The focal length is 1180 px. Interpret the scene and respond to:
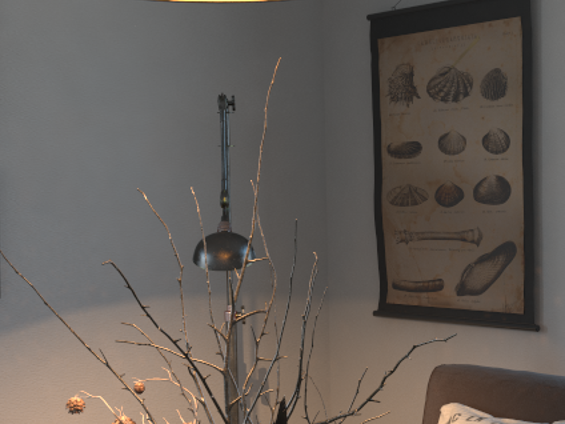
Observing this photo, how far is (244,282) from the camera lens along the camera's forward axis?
4.48m

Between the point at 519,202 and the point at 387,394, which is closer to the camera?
the point at 519,202

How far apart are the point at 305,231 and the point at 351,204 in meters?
0.21

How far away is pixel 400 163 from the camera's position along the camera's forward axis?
435 cm

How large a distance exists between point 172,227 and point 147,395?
1.99ft

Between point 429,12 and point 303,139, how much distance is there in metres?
0.76

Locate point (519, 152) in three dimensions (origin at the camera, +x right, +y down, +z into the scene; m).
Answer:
(0.79, -0.20, 3.91)

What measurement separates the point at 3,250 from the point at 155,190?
61 centimetres

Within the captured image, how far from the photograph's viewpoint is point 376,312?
447 centimetres

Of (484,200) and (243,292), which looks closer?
(484,200)

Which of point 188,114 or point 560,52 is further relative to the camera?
point 188,114

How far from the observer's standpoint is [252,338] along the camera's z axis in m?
4.50

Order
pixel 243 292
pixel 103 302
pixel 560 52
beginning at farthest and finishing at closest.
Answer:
pixel 243 292 → pixel 103 302 → pixel 560 52

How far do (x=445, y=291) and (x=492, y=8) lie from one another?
996 mm

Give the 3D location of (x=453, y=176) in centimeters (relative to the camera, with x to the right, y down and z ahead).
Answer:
(60, -12, 415)

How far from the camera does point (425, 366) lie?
14.2 feet

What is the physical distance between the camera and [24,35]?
3.92 metres

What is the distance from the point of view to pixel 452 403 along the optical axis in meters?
3.33

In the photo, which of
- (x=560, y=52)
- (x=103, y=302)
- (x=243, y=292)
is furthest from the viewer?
(x=243, y=292)

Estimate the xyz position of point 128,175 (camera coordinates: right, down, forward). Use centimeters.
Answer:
(-53, -13, 416)

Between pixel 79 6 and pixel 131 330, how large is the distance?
112 centimetres

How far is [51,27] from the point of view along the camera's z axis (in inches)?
157

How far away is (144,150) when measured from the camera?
13.8 ft
